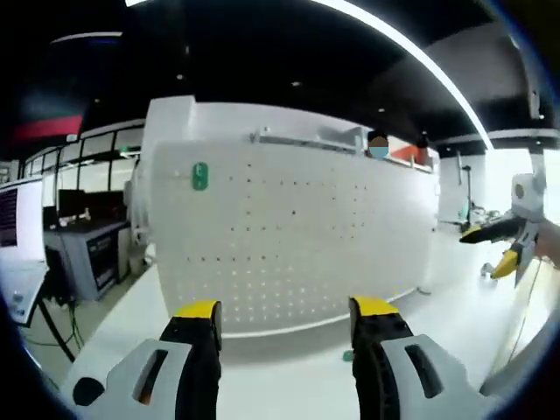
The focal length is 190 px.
**Question:** The white pegboard mounting plate located at (297,236) is how far from the camera?
**Answer:** ~12.7 in

**Question:** How long would a straight line from the white pegboard mounting plate located at (297,236) to the spot at pixel (219,164) be?
**Answer:** ~7.1 in

**Question:** If you measured from the camera, would the spot at pixel (394,203) or the spot at pixel (219,164) be closer?
**Answer:** the spot at pixel (219,164)

